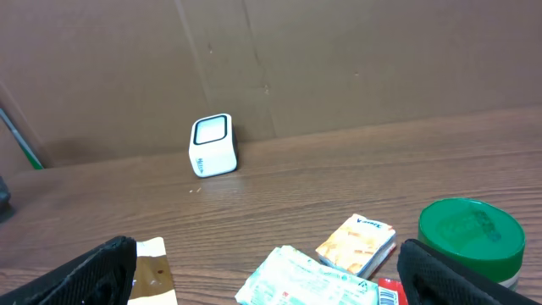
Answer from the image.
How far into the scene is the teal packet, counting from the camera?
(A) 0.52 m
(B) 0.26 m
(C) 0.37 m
(B) 0.26 m
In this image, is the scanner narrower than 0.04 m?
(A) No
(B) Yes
(A) No
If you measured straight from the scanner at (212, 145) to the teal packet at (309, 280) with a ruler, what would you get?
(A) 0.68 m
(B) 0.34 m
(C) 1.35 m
(B) 0.34 m
